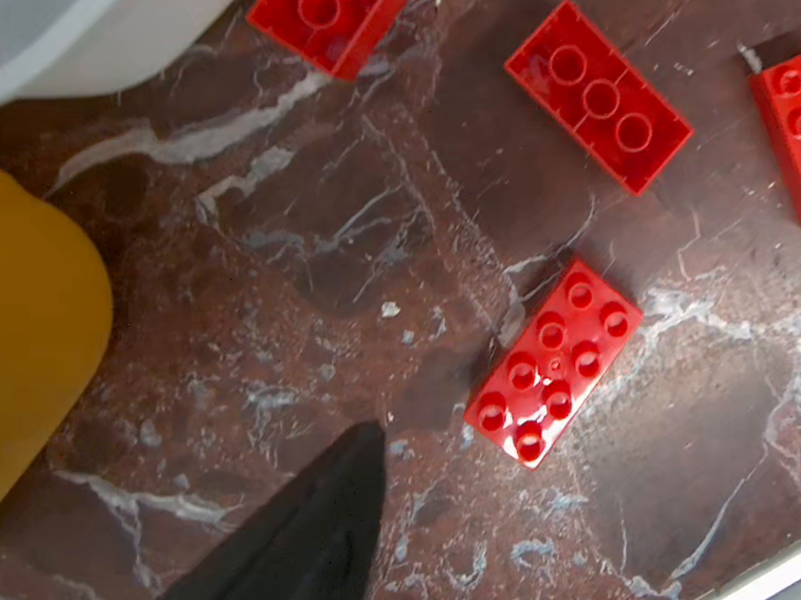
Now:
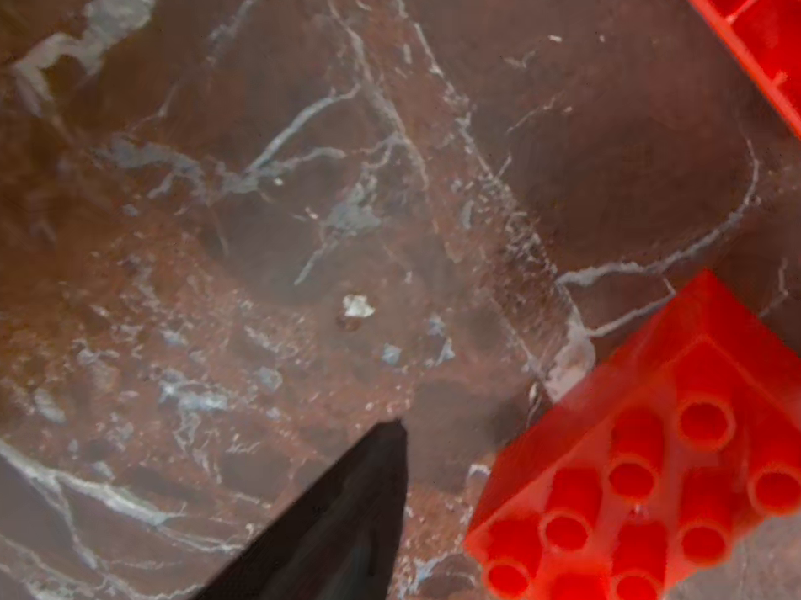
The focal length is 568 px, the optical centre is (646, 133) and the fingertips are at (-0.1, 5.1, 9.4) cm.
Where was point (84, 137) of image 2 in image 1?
[232, 233]
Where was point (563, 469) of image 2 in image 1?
[516, 352]
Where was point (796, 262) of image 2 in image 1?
[616, 242]
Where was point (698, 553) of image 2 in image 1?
[589, 374]
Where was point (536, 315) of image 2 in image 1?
[492, 295]
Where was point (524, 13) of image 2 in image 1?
[485, 141]
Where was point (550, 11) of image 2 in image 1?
[497, 139]
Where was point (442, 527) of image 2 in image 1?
[434, 459]
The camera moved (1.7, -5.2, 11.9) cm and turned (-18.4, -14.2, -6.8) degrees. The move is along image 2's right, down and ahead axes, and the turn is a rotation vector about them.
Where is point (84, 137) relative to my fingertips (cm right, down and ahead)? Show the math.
Match in image 1: (232, 233)
Lens distortion: small
With the camera's turn undone = (232, 233) rotated by (18.4, 14.2, 6.8) degrees = (418, 11)
Parallax in x = 418 - 84 = 334 px
Pixels from centre = 418 - 646 = -228 px
Depth = (focal length * move right - pixels from centre * move ahead) / parallax = (568 * 1.7 - (-228) * 11.9) / 334 = (965.6 - (-2713.2)) / 334 = 3678.8 / 334 = 11.0 cm
Right of the camera = (x - centre x) * depth / focal length = (84 - 646) * 11.0 / 568 = -10.9 cm
Down from the camera = (y - centre y) * depth / focal length = (137 - 133) * 11.0 / 568 = 0.1 cm
Offset = (right, down, depth) - fingertips = (-10.9, 0.1, 11.0) - (-0.1, 5.1, 9.4) = (-10.8, -5.0, 1.6) cm
If I closed now, would that point be between the fingertips? no
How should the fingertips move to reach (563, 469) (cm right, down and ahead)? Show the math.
Match in image 1: (516, 352)
Lens distortion: small
With the camera's turn undone = (516, 352) rotated by (18.4, 14.2, 6.8) degrees = (651, 149)
Parallax in y = 149 - 469 = -320 px
Pixels from centre = 149 - 133 = 16 px
Depth = (focal length * move down - pixels from centre * move ahead) / parallax = (568 * (-5.2) - 16 * 11.9) / (-320) = (-2953.6 - 190.4) / (-320) = -3144 / (-320) = 9.8 cm
Right of the camera ≈ -1.4 cm
Down from the camera ≈ 5.4 cm
Offset = (right, down, depth) - fingertips = (-1.4, 5.4, 9.8) - (-0.1, 5.1, 9.4) = (-1.3, 0.3, 0.4) cm
If I closed now, would that point be between the fingertips? yes
